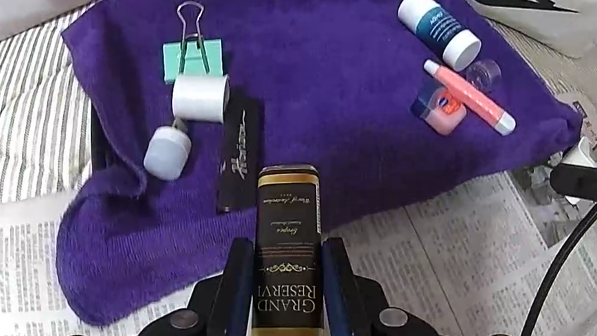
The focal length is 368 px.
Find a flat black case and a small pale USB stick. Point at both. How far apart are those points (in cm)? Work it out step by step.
Flat black case: pixel (239, 153), depth ≈ 20.6 cm
Small pale USB stick: pixel (168, 151), depth ≈ 19.2 cm
Gap in the image plane ≈ 3.8 cm
Depth gap = 20.6 - 19.2 = 1.4 cm
Total distance = √(gap in the image plane² + depth gap²) = √(3.8² + 1.4²) = 4.0 cm
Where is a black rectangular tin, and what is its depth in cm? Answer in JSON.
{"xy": [287, 266], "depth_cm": 11.6}
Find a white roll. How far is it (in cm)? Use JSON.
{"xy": [200, 97], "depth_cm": 21.0}
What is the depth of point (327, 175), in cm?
21.6
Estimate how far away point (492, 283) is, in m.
0.19
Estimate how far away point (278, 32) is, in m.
0.29
